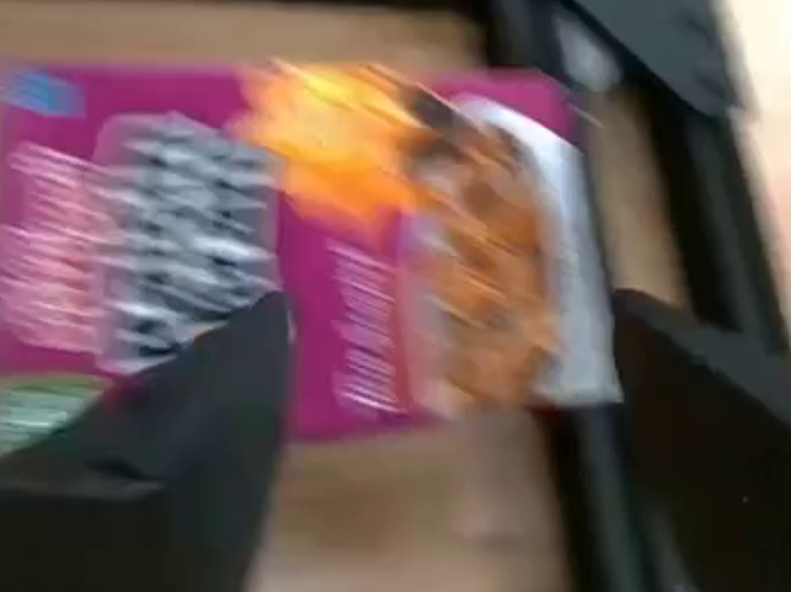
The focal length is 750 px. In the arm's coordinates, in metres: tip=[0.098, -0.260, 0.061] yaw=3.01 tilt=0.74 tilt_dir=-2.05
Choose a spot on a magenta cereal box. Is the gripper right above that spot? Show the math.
Magenta cereal box: at (275, 252)
Going straight down, the gripper lands at: (337, 369)
Error right in the image ≈ -0.023 m
Error up in the image ≈ 0.016 m
Image right, in the arm's axes = (cos(yaw), sin(yaw)) = (cos(3.01), sin(3.01)) = (-0.991, 0.131)
Image up, in the arm's axes = (-sin(yaw), cos(yaw)) = (-0.131, -0.991)
Move = error right × image right + error up × image up = -0.023 × (-0.991, 0.131) + 0.016 × (-0.131, -0.991) = (0.021, -0.019) m
New position = tip + move = (0.098, -0.260) + (0.021, -0.019) = (0.119, -0.279) m
Length of the move = √(0.021² + (-0.019)²) = 0.028 m
Lined up (within 0.02 m)? 0.028 ≥ 0.02, so no
